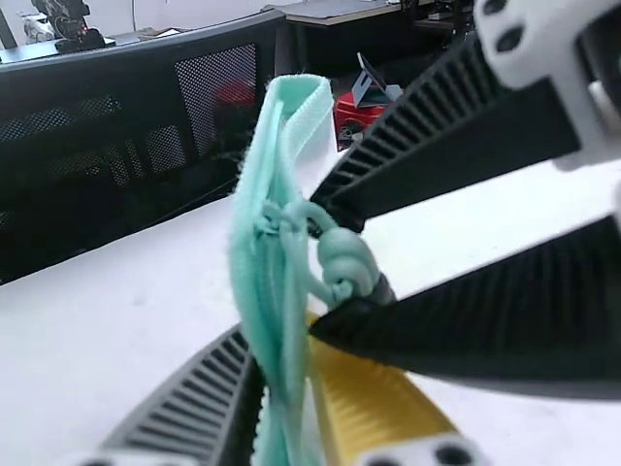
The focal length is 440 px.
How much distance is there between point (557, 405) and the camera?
0.271 metres

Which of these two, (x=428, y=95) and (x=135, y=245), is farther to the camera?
(x=135, y=245)

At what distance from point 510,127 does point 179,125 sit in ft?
1.795

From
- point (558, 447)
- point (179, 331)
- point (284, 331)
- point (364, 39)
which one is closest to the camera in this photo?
point (284, 331)

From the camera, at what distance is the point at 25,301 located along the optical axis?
40.8 cm

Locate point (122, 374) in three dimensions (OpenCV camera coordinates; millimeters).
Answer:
(-140, 106, 328)

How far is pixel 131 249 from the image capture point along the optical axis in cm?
46.1

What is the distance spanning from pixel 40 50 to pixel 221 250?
0.891 meters

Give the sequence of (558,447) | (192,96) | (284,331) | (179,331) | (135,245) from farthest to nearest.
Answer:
(192,96), (135,245), (179,331), (558,447), (284,331)

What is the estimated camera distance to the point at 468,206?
0.460m

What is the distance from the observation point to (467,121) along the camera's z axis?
11.5 cm

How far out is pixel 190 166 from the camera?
2.132ft

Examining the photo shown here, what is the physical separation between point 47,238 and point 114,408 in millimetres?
394

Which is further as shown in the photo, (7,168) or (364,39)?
(364,39)

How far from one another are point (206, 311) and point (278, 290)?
0.281 metres

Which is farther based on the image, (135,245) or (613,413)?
(135,245)

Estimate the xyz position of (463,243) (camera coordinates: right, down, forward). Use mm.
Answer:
(143, 11, 411)

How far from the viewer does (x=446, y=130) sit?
119 millimetres

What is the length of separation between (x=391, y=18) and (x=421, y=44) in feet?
0.666

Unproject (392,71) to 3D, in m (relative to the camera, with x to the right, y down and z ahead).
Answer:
(0.367, -0.723, 1.983)

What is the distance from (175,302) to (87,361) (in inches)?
3.15

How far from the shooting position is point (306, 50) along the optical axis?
206.5 centimetres

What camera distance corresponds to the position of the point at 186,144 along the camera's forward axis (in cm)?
62.1
